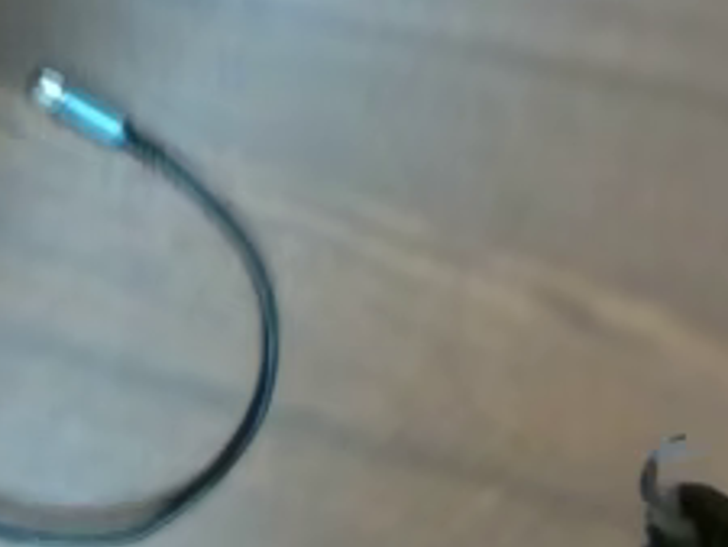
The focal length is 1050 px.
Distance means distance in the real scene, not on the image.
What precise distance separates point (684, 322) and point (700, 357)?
1.6 cm

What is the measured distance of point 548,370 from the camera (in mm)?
383

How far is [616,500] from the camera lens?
413mm

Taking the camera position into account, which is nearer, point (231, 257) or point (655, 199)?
point (231, 257)

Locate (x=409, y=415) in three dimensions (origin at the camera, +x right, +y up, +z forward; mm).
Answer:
(13, -47, 373)

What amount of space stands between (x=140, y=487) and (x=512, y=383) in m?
0.131

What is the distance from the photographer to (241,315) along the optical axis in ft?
1.112

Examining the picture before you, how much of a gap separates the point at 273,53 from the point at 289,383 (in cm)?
11.0

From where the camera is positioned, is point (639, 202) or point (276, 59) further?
point (639, 202)

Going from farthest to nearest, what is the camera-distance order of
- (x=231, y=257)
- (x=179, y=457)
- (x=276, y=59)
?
(x=179, y=457)
(x=231, y=257)
(x=276, y=59)

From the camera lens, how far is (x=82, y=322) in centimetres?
32.3

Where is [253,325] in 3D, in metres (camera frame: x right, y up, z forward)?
(-0.036, -0.016, 0.342)

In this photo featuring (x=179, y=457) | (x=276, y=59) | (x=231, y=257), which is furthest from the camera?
(x=179, y=457)

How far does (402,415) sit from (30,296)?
133 millimetres

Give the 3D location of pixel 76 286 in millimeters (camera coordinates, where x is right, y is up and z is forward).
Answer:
(-89, -5, 318)

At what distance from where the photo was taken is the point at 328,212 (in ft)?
1.098

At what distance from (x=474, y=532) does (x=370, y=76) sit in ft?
0.567

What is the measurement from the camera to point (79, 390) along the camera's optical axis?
33.1 cm

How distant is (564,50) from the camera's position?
339 millimetres

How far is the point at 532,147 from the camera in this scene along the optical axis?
0.348 metres

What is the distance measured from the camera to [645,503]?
1.371 feet
